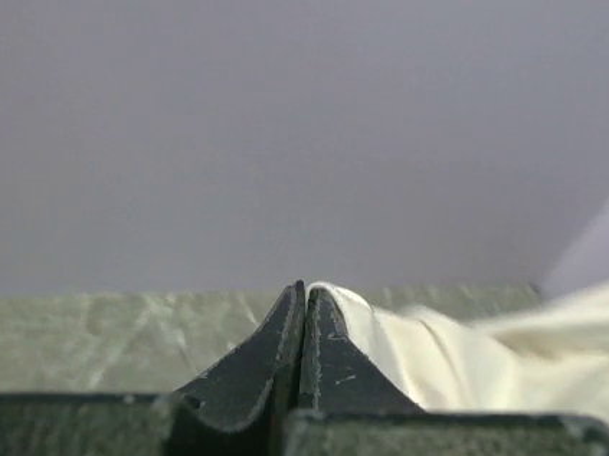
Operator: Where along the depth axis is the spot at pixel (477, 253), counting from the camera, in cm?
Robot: The depth is 90.2 cm.
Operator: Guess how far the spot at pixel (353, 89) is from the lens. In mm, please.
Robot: 607 mm from the camera.
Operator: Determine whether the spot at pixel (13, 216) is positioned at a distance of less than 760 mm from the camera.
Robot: yes
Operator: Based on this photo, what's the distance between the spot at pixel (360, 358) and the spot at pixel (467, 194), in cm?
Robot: 73.1 cm or so.
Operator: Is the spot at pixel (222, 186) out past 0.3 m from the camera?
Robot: yes
